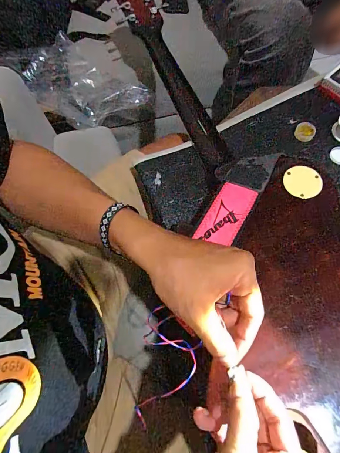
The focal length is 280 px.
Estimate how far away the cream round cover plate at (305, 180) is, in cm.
39.8
